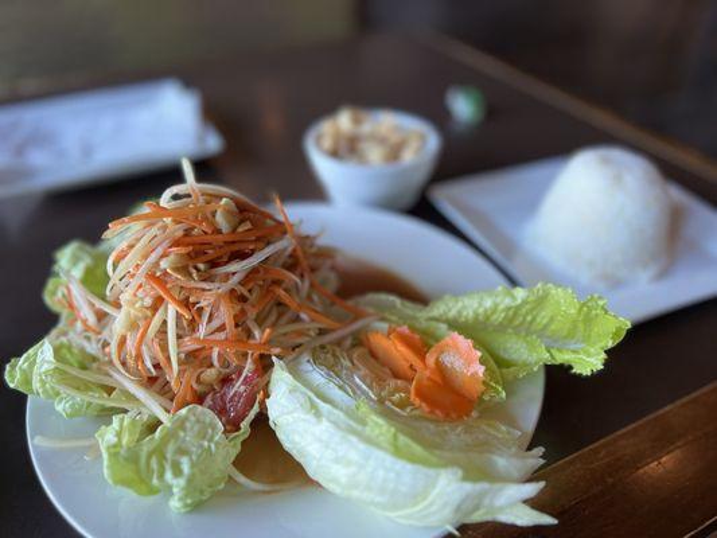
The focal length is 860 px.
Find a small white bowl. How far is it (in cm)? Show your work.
Pixel: (375, 175)
Edges: (316, 176), (436, 162)
Apparent size = sqrt((436 - 316)**2 + (176 - 162)**2) = 121 px
True size ~ 7.9 cm
Distance = focal length * true size / apparent size = 860 * 7.9 / 121 = 56.1 cm
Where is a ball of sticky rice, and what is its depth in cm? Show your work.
Pixel: (606, 218)
Edges: (550, 262), (661, 174)
Apparent size = sqrt((661 - 550)**2 + (262 - 174)**2) = 142 px
True size ~ 8.7 cm
Distance = focal length * true size / apparent size = 860 * 8.7 / 142 = 52.7 cm
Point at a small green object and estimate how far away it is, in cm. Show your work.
Pixel: (466, 104)
Edges: (448, 89), (482, 119)
Apparent size = sqrt((482 - 448)**2 + (119 - 89)**2) = 45 px
True size ~ 3.7 cm
Distance = focal length * true size / apparent size = 860 * 3.7 / 45 = 70.7 cm
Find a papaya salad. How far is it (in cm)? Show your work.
Pixel: (296, 365)
Edges: (59, 322), (592, 370)
Apparent size = sqrt((592 - 59)**2 + (370 - 322)**2) = 535 px
True size ~ 26.2 cm
Distance = focal length * true size / apparent size = 860 * 26.2 / 535 = 42.1 cm
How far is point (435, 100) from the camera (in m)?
0.754
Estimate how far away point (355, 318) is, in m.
0.462
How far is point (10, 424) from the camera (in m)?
0.445
